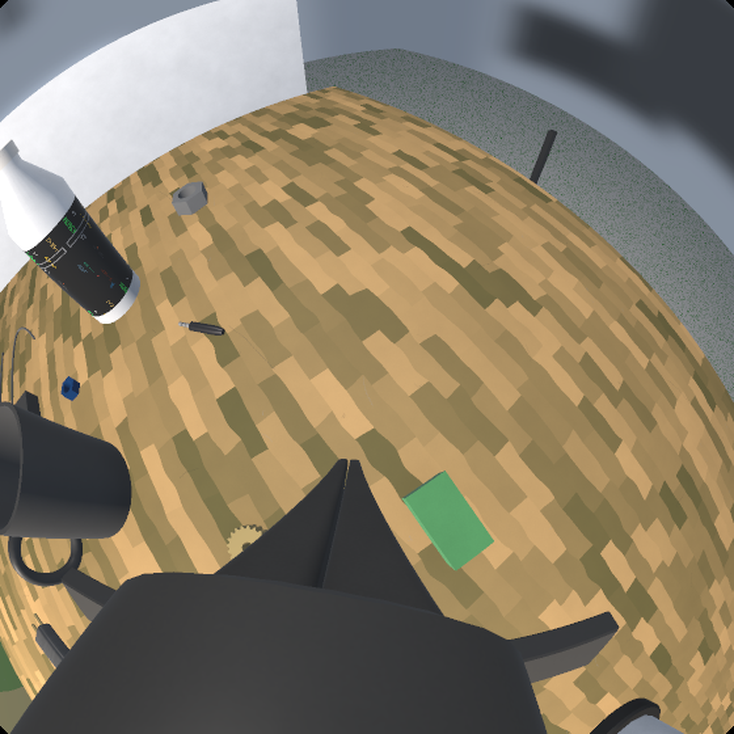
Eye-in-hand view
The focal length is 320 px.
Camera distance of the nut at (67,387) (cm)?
~21.1 cm.
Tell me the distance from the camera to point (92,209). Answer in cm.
~33.6 cm.
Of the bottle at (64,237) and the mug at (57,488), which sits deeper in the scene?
The bottle.
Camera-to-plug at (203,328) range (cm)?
~22.8 cm.
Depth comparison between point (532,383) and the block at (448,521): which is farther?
Point (532,383).
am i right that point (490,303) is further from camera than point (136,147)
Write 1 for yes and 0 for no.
0
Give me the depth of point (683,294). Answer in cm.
~135.9 cm.
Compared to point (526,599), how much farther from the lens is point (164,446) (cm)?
~4.4 cm.
